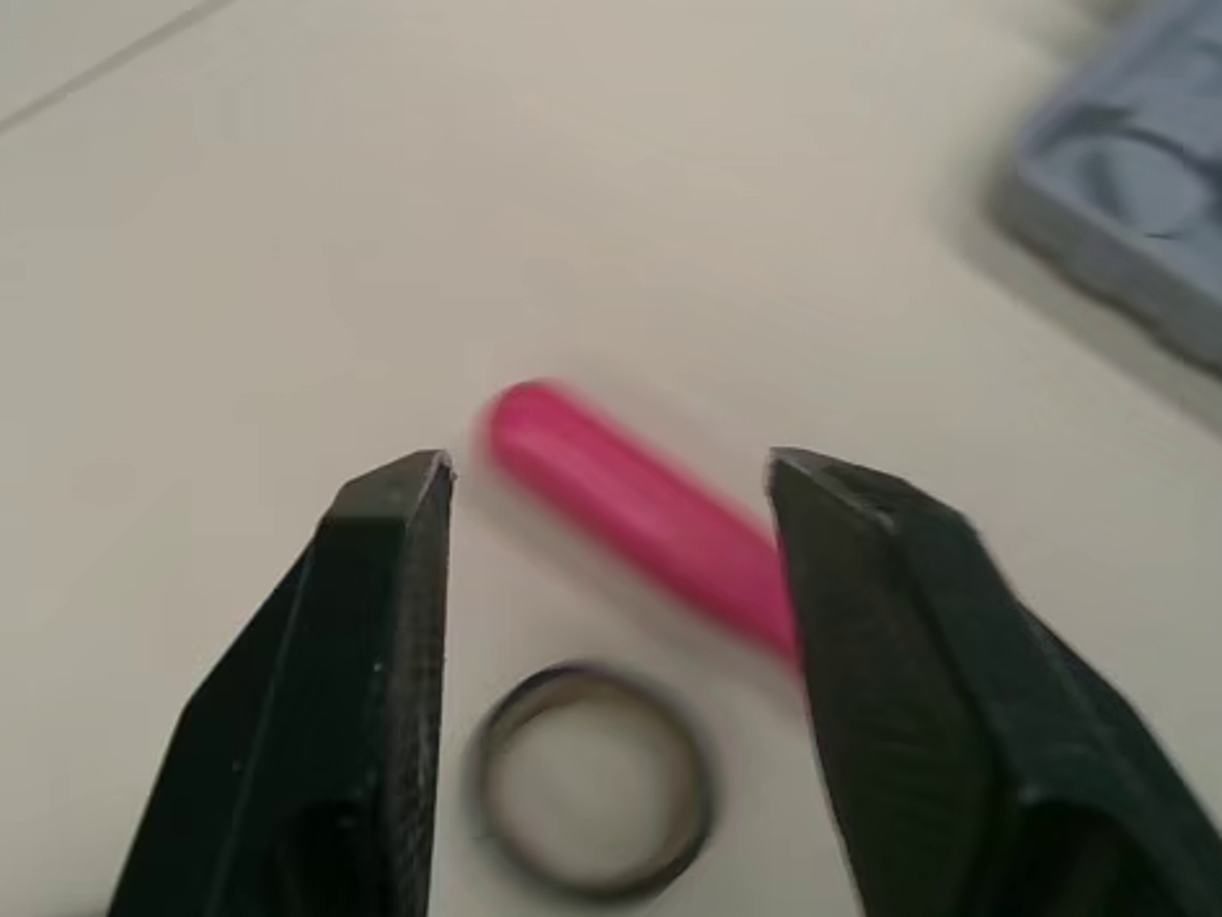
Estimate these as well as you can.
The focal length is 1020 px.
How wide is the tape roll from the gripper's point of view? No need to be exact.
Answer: 4 centimeters
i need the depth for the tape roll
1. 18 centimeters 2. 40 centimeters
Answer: 1. 18 centimeters
